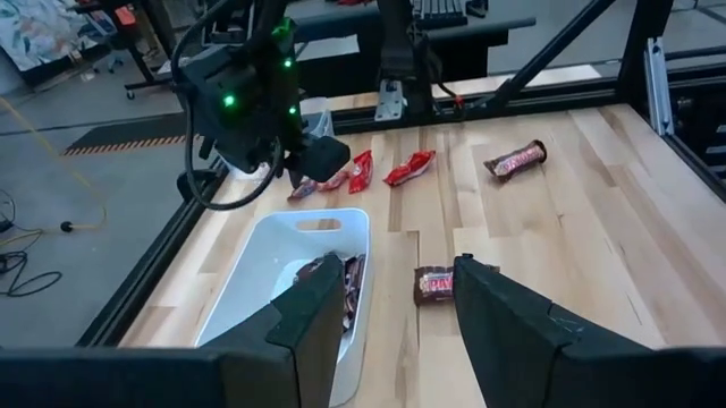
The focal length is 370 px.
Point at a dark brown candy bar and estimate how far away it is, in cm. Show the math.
Position in the image: (523, 159)
Opposite edges: (492, 172), (544, 150)
Apparent size = √((544 − 492)² + (172 − 150)²) = 56 px
True size ≈ 8.5 cm
Distance from the camera = focal length × true size / apparent size = 370 × 8.5 / 56 = 56.2 cm
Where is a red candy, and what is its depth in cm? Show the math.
Position in the image: (412, 169)
Opposite edges: (389, 185), (434, 150)
Apparent size = √((434 − 389)² + (185 − 150)²) = 57 px
True size ≈ 9.3 cm
Distance from the camera = focal length × true size / apparent size = 370 × 9.3 / 57 = 60.4 cm
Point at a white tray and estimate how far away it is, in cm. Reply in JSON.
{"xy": [284, 247], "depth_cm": 46.7}
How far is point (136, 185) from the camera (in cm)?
244.8
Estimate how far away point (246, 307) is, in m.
0.398
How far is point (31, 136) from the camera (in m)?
3.504
